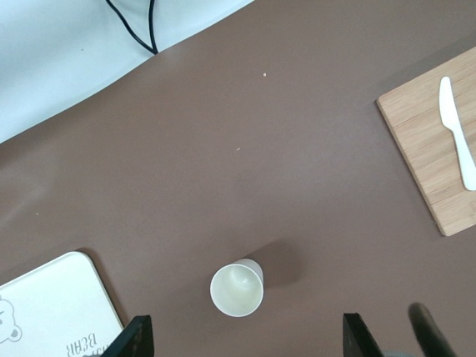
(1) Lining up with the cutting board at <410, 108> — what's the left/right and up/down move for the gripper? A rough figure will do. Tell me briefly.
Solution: Slide 9 in to the right and 6 in up.
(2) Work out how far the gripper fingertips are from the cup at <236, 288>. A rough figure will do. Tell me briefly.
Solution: Estimated at 14 in.
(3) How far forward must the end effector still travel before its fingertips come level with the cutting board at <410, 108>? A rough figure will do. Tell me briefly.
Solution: 13 in or so.
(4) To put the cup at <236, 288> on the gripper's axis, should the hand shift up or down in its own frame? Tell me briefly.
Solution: It's down.
